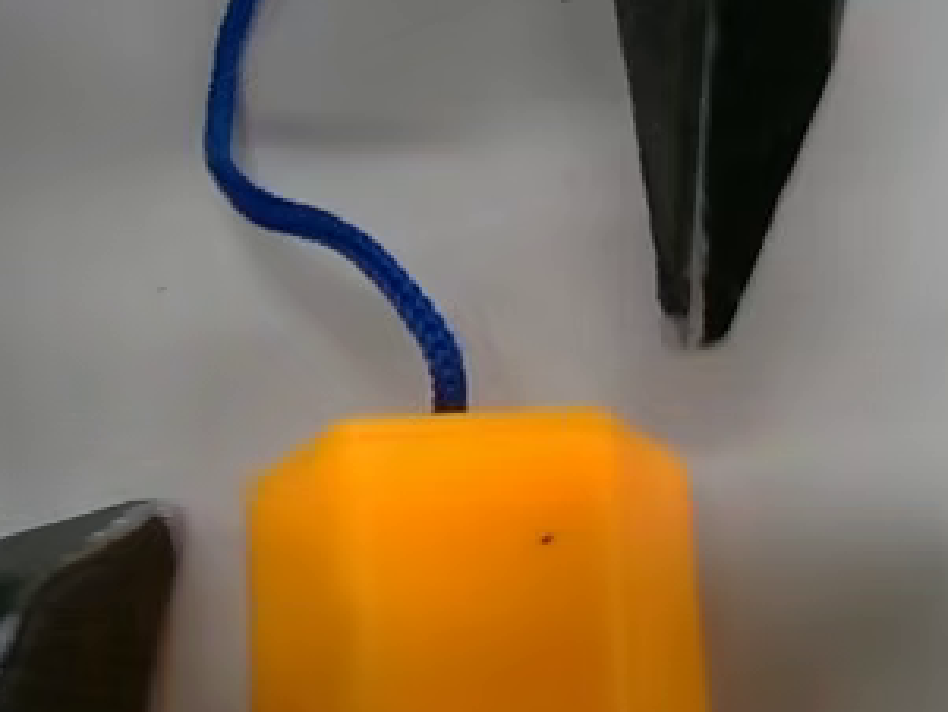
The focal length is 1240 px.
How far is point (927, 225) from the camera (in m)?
0.104
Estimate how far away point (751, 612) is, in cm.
9.6
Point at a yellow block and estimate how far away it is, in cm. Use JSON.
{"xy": [477, 653], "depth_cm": 7.7}
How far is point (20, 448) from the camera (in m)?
0.101
